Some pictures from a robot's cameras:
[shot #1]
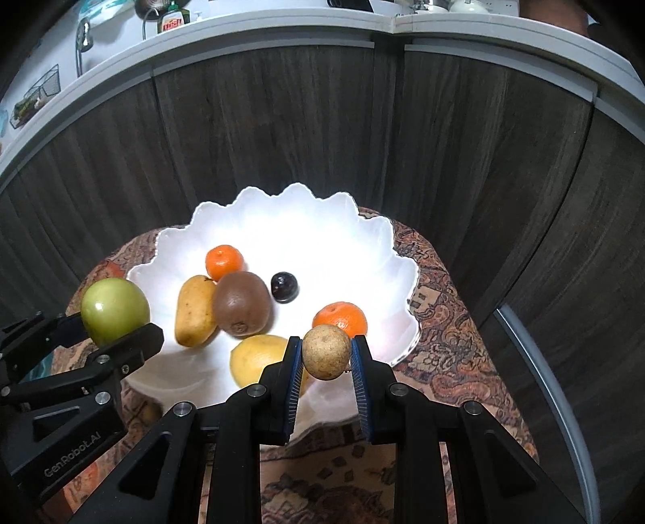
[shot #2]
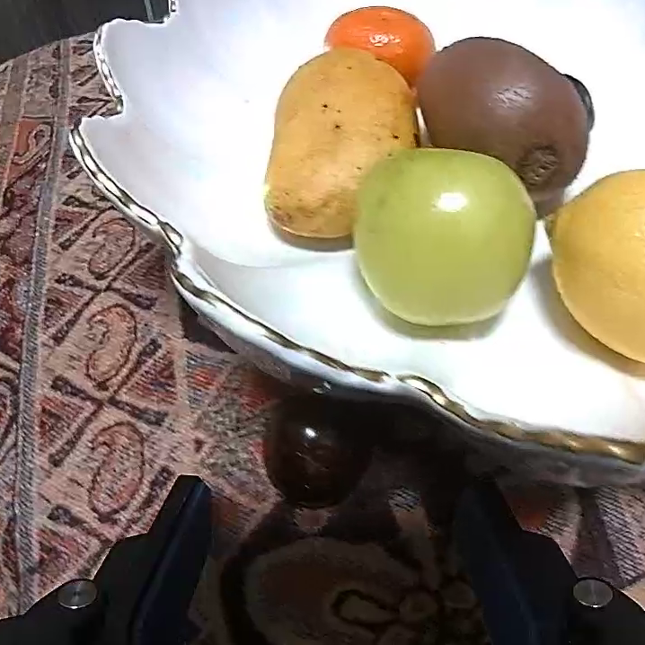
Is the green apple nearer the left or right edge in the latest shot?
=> right
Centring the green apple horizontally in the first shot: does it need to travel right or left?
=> right
